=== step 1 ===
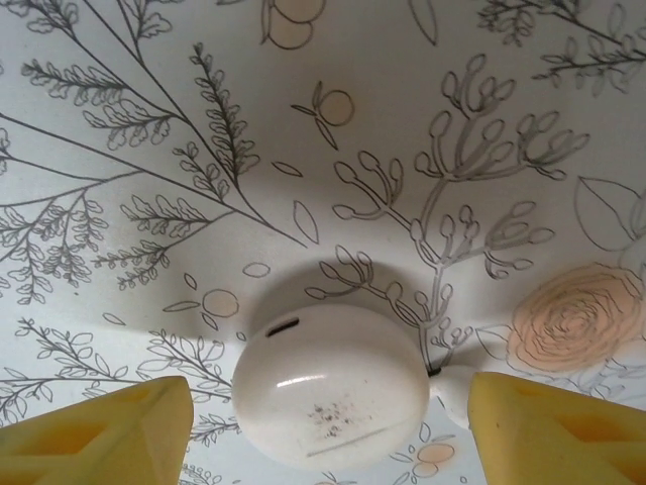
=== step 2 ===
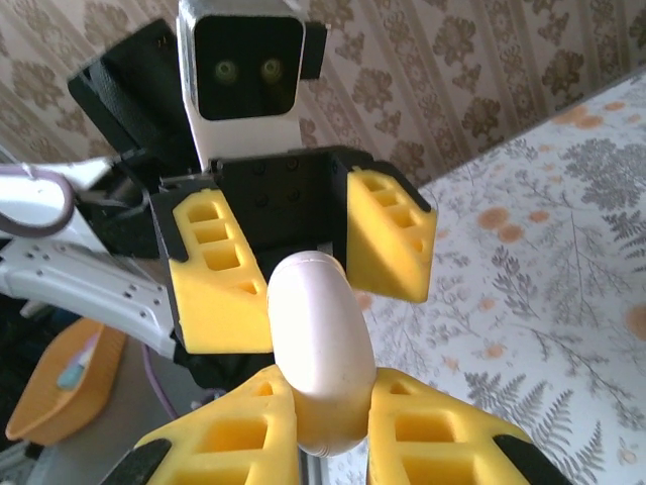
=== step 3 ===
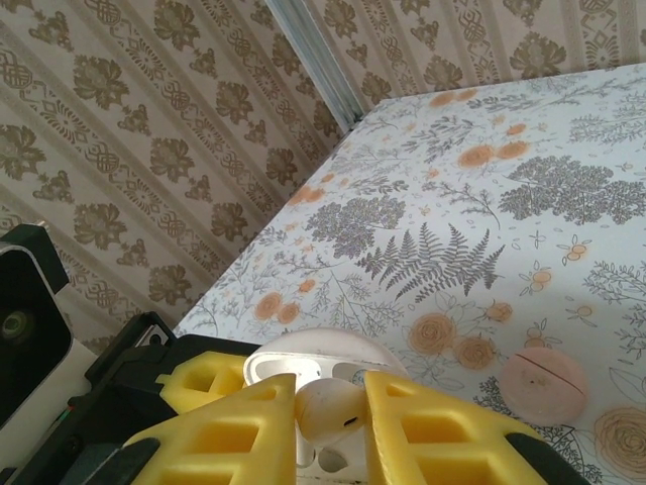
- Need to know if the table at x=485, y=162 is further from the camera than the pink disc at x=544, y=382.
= yes
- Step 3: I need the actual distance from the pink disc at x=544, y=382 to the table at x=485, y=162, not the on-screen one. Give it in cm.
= 27.9
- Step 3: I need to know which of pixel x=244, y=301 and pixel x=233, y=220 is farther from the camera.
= pixel x=233, y=220
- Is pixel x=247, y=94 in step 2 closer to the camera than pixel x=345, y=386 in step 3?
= no
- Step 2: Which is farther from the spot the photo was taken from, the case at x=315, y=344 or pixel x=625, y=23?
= pixel x=625, y=23
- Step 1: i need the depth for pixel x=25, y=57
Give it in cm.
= 7.0
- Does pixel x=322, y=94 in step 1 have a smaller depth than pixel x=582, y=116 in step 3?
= yes
